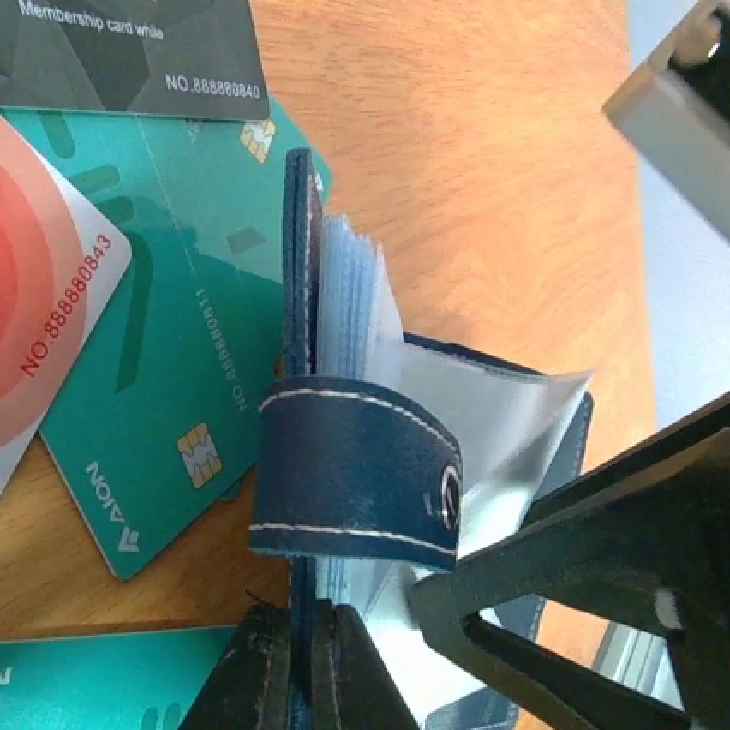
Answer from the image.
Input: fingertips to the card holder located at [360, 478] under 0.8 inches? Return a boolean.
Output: false
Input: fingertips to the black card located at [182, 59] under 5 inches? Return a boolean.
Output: true
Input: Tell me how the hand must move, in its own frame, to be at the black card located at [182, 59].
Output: left 0.9 inches, up 3.0 inches and forward 2.7 inches
